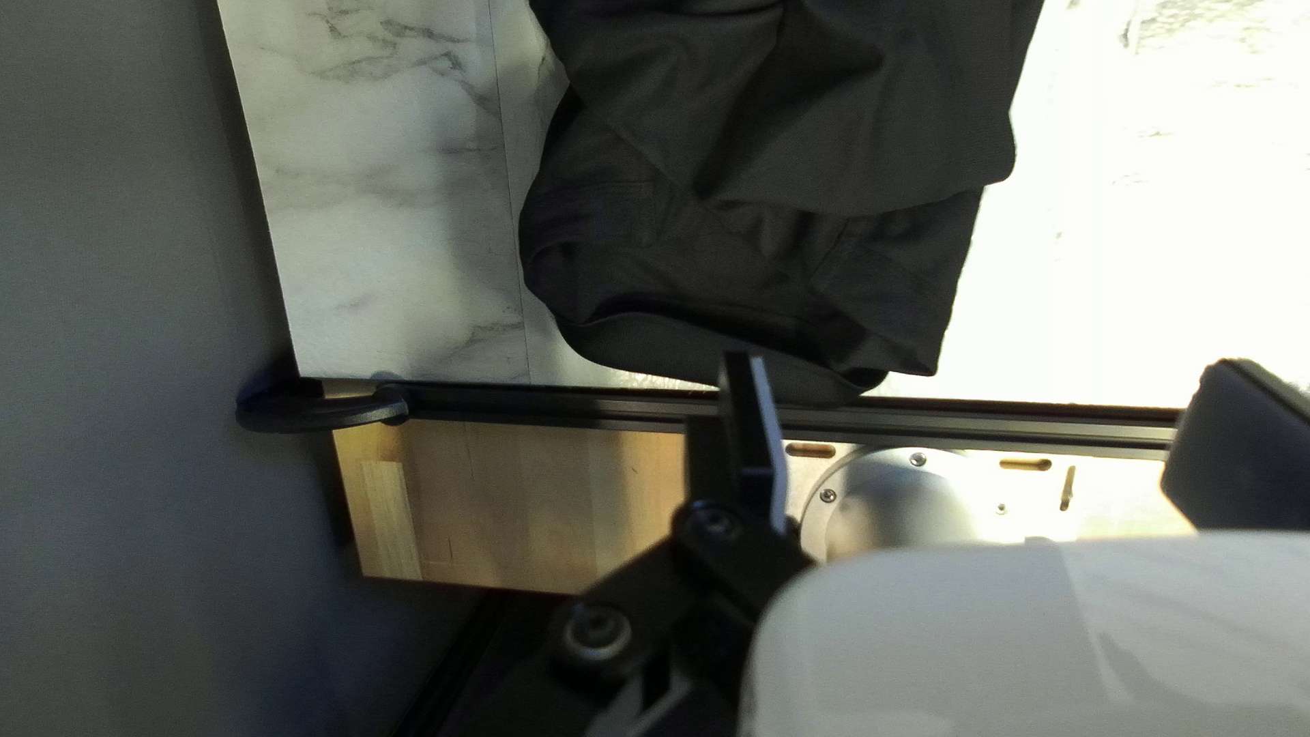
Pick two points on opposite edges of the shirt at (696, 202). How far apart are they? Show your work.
Actual size ≈ 21.5 cm
Opposite edges: (525, 202), (979, 202)
Apparent size = 979 - 525 = 454 px
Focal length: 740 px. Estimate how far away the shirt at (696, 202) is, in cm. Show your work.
Depth = focal length * actual size / apparent size = 740 * 21.5 / 454 = 35.0 cm
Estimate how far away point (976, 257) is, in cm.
37.7
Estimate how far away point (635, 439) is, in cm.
46.0
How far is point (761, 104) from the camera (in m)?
0.34
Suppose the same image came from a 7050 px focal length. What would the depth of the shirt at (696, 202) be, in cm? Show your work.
Depth = focal length * actual size / apparent size = 7050 * 21.5 / 454 = 333.9 cm
